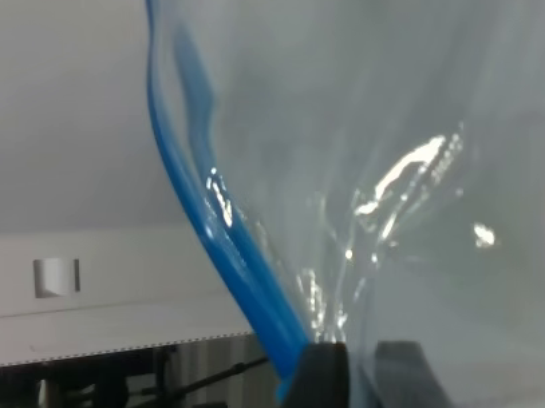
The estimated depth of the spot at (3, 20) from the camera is 0.82 m.
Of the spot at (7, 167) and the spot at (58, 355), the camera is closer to the spot at (7, 167).
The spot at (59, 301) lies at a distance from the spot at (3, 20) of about 0.77 m.
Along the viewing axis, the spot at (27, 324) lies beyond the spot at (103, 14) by 0.68 m.
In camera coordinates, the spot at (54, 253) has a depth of 1.43 m.
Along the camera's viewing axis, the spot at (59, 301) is 1.50 m out.
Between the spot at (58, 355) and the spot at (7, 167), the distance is 0.68 m.
